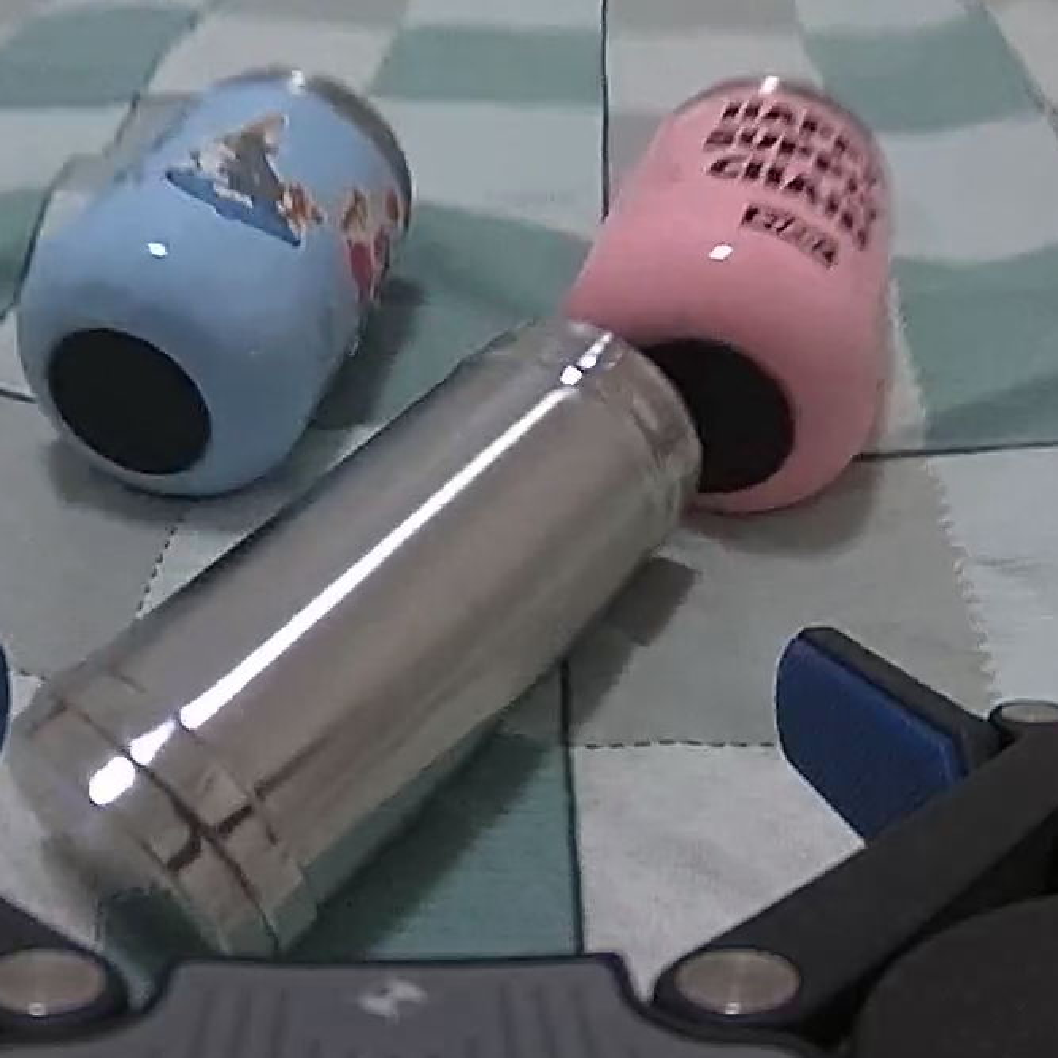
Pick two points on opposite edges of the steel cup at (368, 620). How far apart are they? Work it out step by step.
True size ≈ 5.6 cm
Endpoints: (266, 523), (486, 733)
Apparent size = sqrt((486 - 266)^2 + (733 - 523)^2) = 304 px
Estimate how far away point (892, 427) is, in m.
0.299
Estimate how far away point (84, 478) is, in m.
0.309
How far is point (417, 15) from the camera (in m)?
0.563
